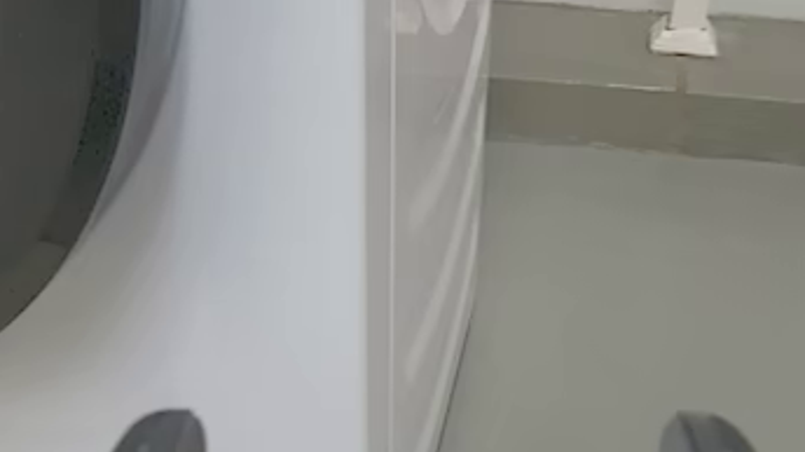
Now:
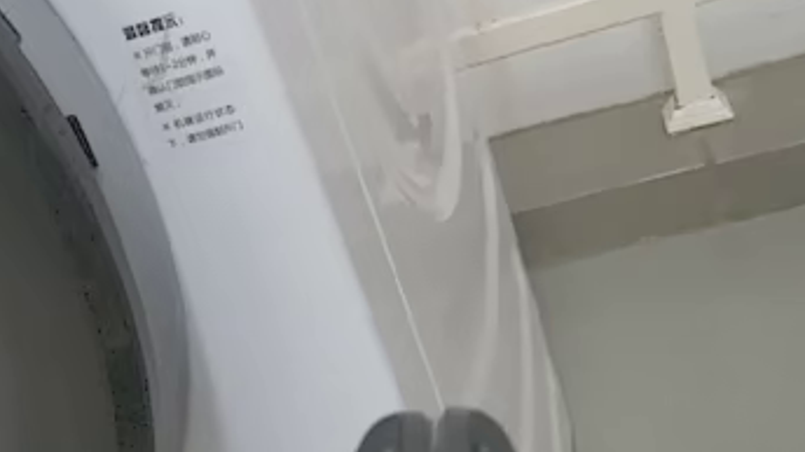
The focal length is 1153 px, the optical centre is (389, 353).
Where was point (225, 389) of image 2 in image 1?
[195, 119]
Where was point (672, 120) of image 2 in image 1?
[658, 39]
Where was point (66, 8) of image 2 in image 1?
out of view
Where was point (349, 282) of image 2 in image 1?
[355, 49]
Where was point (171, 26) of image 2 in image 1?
out of view
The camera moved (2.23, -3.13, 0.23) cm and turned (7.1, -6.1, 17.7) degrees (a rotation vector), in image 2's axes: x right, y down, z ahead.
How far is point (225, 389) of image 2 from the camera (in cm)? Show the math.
Same point in image 1: (195, 119)
Lens distortion: small
Without the rotation = (195, 119) rotated by (-7.1, 6.1, -17.7) degrees = (281, 314)
Disparity in y = 314 - 389 = -75 px
Pixels from centre = 314 - 353 = -39 px
Depth = (focal length * move down - pixels from centre * move ahead) / disparity = (1153 * (-3.13) - (-39) * 0.23) / (-75) = (-3608.89 - (-8.97)) / (-75) = -3599.92 / (-75) = 48.0 cm
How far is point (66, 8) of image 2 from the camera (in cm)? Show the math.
Same point in image 1: out of view, so can't triangulate
Depth by eye ≈ 39.9 cm
